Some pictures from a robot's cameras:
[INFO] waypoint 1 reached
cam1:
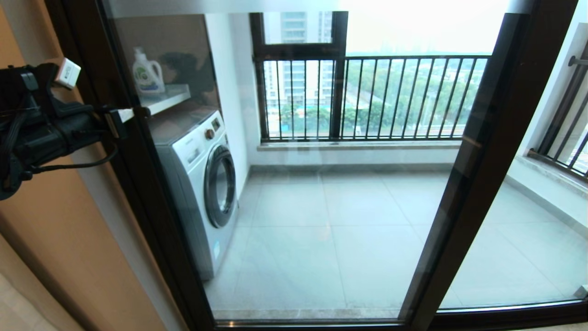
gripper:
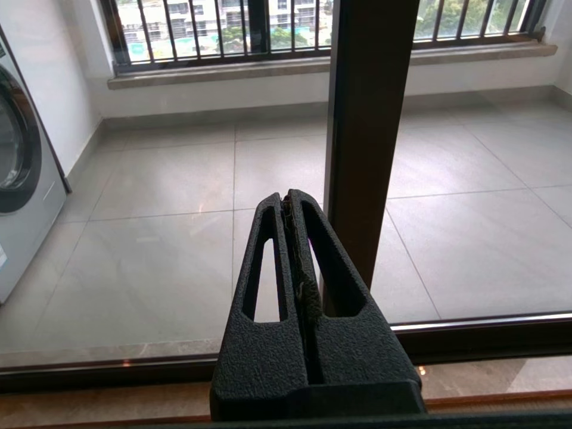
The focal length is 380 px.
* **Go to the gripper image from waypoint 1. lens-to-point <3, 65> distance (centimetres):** 118
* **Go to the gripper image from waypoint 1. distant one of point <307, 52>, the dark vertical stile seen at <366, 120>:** point <307, 52>
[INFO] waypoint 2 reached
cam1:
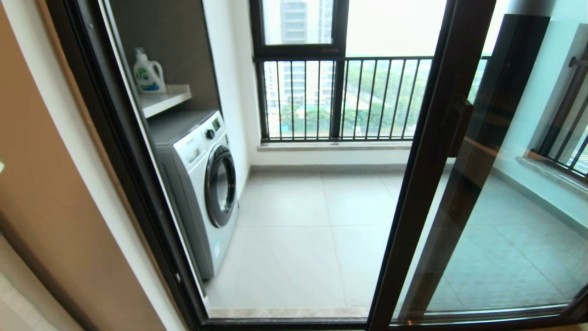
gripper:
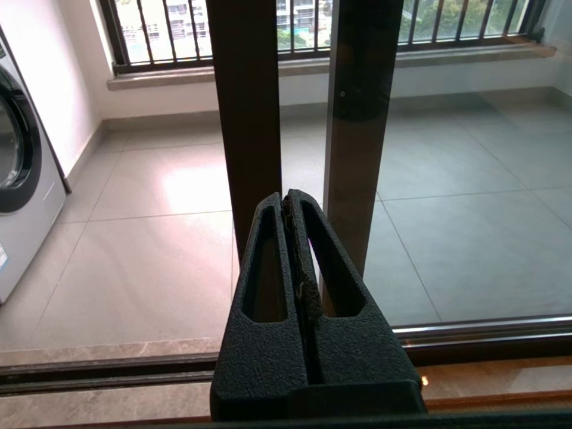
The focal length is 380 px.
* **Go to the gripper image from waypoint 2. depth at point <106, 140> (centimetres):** 199
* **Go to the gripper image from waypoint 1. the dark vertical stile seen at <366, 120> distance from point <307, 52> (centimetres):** 168
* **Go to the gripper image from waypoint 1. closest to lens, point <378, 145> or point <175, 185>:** point <378, 145>
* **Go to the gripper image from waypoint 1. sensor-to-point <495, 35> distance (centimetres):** 223
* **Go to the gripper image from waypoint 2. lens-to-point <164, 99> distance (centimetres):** 204
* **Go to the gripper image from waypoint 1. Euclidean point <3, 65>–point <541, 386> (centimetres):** 184
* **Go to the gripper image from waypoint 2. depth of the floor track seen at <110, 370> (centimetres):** 98
